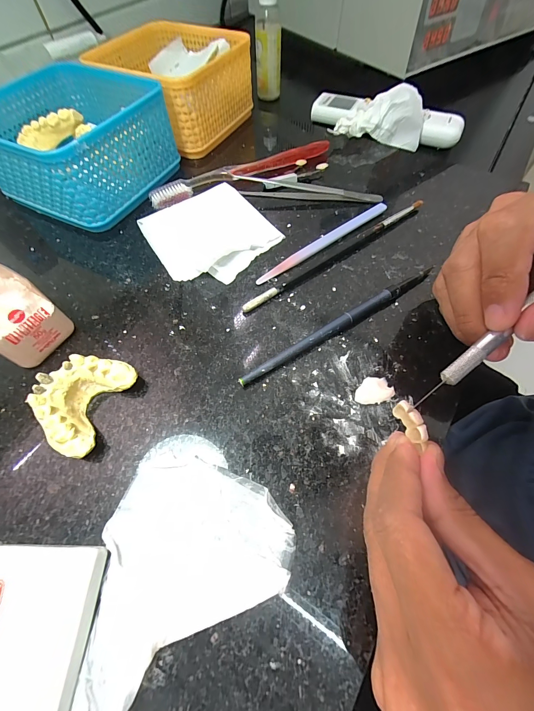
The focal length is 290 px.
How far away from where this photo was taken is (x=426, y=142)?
334mm

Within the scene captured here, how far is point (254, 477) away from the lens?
0.152 m

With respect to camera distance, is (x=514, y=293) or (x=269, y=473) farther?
(x=269, y=473)

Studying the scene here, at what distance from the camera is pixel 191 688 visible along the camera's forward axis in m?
0.115

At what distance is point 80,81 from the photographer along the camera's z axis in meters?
0.273

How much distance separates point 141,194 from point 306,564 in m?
0.305

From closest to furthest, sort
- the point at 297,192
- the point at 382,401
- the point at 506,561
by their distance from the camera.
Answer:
the point at 506,561 → the point at 382,401 → the point at 297,192

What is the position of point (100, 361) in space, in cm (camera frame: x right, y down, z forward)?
(-9.6, 0.3, 16.4)

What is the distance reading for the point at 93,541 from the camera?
0.454 feet

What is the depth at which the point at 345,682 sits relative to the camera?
114mm

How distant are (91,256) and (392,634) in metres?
0.291

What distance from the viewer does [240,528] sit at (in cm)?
14.1

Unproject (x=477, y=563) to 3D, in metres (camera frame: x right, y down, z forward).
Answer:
(0.079, 0.078, 0.108)

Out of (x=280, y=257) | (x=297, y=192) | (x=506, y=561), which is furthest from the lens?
(x=297, y=192)

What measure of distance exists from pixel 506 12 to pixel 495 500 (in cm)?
63.9

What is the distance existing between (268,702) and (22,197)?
0.376m

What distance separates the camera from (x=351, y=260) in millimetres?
226

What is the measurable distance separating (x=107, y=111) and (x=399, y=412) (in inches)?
15.24

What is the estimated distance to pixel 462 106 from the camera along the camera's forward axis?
0.485 m

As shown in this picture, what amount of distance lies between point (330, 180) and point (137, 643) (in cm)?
42.0

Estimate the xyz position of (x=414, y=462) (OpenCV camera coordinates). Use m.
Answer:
(0.063, 0.046, 0.123)

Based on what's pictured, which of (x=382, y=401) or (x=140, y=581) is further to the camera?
(x=382, y=401)

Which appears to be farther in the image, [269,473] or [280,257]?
[280,257]
